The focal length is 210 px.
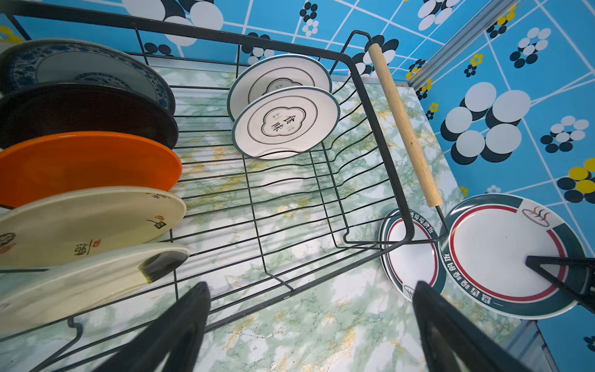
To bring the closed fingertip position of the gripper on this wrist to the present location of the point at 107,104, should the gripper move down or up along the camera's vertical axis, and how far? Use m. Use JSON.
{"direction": "up", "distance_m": 0.122}

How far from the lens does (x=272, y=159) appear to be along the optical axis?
409mm

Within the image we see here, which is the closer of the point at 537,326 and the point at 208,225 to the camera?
the point at 208,225

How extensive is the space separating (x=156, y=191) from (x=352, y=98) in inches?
19.86

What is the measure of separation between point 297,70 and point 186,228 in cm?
28.5

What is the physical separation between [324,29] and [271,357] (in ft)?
1.954

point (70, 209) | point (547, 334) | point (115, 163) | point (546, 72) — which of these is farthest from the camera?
point (547, 334)

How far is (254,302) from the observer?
321 millimetres

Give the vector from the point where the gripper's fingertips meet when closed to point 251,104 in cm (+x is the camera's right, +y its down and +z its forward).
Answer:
(-7.5, -13.2, 17.2)

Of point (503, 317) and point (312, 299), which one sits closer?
point (312, 299)

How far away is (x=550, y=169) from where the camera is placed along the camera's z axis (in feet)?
1.668

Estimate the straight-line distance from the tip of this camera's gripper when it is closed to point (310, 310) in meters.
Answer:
0.305

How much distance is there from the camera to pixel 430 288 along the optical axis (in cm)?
7.8

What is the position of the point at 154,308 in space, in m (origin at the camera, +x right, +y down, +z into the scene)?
(-0.206, 0.167, 0.274)

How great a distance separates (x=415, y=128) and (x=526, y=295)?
1.482 feet

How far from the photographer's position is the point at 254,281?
0.331 metres

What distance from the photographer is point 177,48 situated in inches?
16.27

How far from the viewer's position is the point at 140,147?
22.8 centimetres

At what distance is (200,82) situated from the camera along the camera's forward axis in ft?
1.343

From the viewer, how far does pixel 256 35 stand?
1.447 ft

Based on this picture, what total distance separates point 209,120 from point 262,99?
18.5cm

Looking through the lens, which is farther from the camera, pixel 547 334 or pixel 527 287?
pixel 547 334

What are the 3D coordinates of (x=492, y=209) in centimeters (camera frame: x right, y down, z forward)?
(32.5, 6.2, 37.3)

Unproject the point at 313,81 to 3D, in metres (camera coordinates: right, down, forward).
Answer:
(0.005, -0.145, 0.355)

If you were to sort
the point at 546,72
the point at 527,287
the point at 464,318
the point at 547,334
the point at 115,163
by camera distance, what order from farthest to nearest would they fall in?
the point at 547,334 > the point at 546,72 > the point at 527,287 > the point at 115,163 > the point at 464,318

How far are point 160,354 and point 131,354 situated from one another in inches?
0.43

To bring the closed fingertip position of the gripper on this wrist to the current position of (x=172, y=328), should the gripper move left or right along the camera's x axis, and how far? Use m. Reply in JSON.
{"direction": "left", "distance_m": 0.049}
